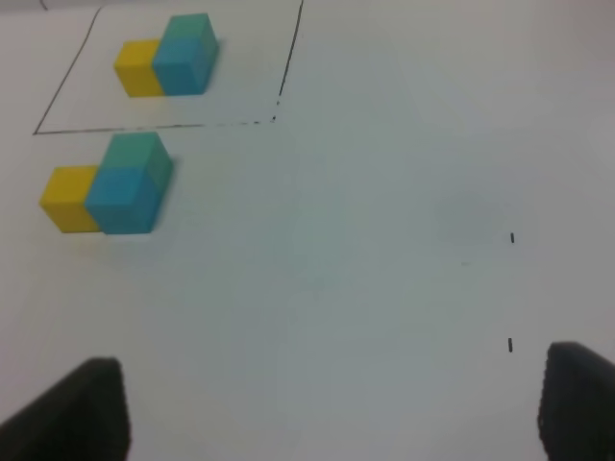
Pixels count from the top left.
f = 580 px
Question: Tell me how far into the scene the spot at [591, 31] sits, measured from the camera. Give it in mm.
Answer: 563

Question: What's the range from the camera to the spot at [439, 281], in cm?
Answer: 42.1

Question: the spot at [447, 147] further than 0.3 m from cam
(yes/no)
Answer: Yes

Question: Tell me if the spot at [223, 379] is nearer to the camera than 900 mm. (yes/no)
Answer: Yes

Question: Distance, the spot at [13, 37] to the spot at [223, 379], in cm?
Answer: 55.1

